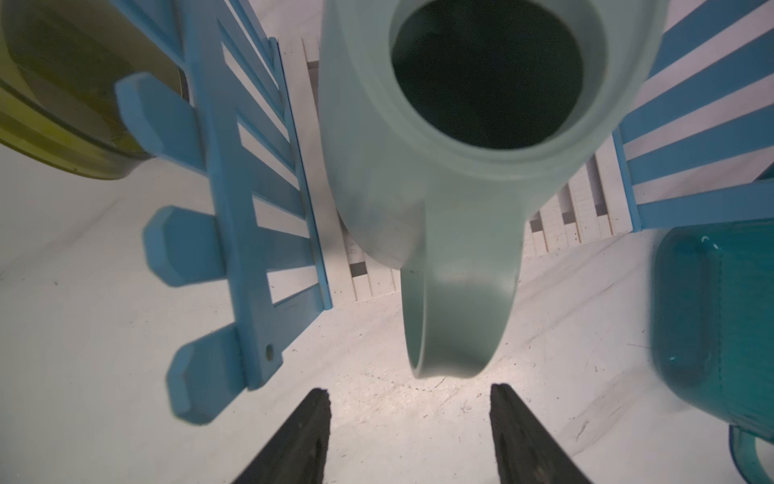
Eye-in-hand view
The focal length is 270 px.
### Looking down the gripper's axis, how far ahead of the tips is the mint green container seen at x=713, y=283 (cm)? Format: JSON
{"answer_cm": 13.3}

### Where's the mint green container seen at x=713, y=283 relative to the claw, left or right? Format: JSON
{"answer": "right"}

